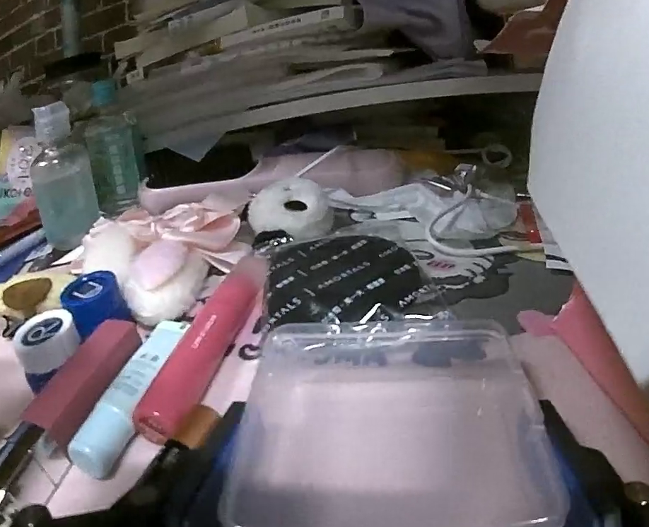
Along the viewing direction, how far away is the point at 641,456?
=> 9 centimetres
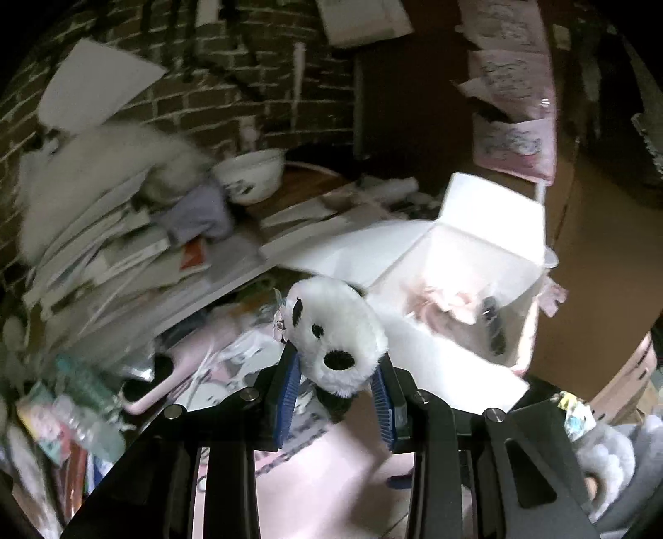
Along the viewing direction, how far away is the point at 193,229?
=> 30 centimetres
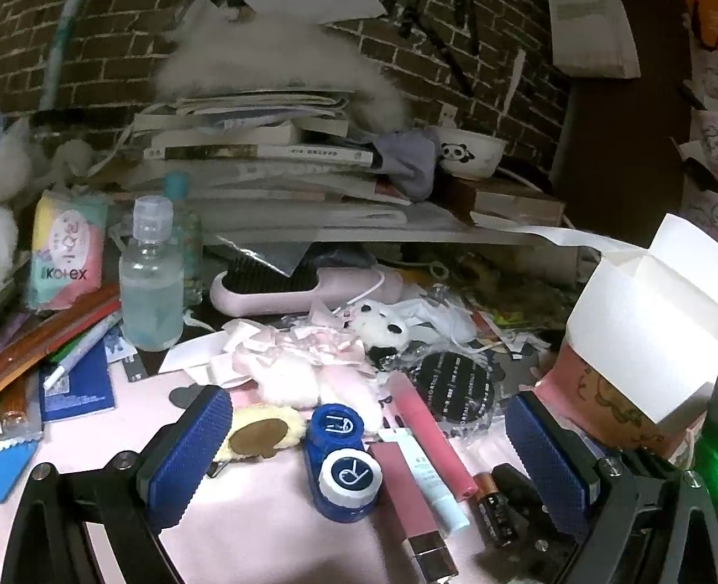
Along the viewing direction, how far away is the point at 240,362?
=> 20 centimetres
